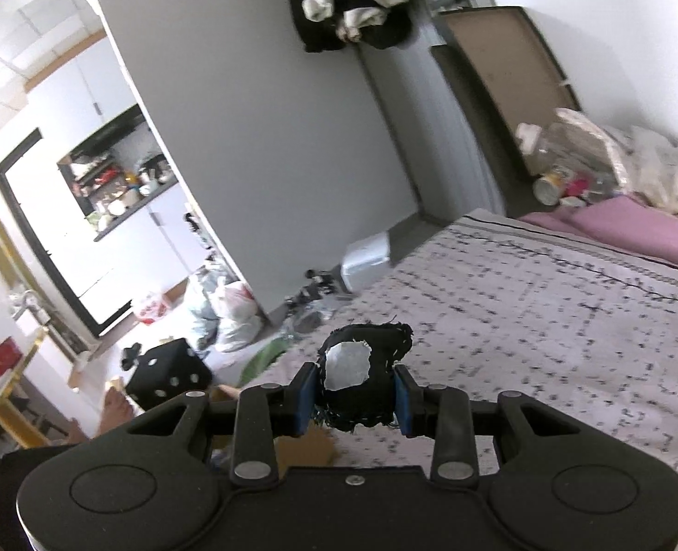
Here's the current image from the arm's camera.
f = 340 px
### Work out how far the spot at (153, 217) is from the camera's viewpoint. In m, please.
2.19 m

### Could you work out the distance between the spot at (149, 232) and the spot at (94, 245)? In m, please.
0.72 m

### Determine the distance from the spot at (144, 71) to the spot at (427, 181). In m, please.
1.30 m

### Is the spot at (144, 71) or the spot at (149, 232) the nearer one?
the spot at (144, 71)

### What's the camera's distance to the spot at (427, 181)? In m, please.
1.51 m

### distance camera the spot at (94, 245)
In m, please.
2.38 m

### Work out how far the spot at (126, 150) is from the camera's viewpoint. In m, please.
2.28 m

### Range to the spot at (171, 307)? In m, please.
2.27 m

